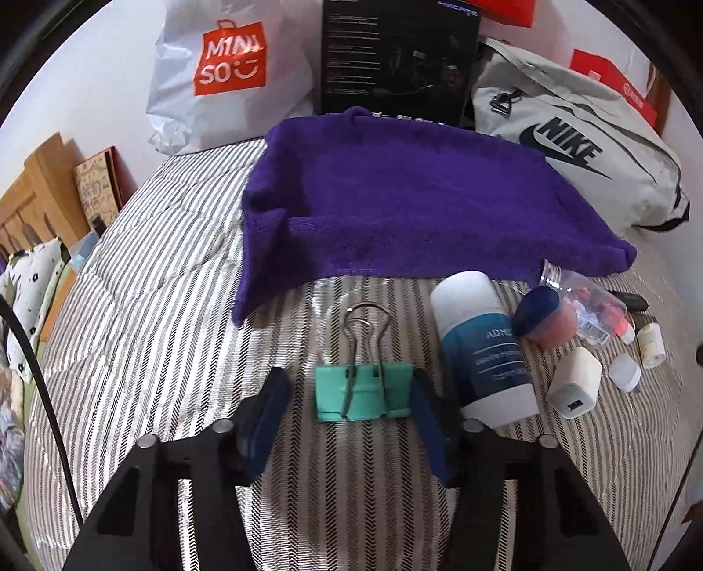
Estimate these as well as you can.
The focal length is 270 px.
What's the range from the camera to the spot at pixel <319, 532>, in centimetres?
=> 8.2 cm
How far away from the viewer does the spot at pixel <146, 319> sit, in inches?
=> 5.5 in
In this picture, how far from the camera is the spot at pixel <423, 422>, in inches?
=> 3.5 in
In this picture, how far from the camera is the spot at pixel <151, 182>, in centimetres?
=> 25.0 cm
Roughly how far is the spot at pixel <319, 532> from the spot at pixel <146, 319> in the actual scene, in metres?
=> 0.157 m
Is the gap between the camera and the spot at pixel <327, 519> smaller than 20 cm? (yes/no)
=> Yes
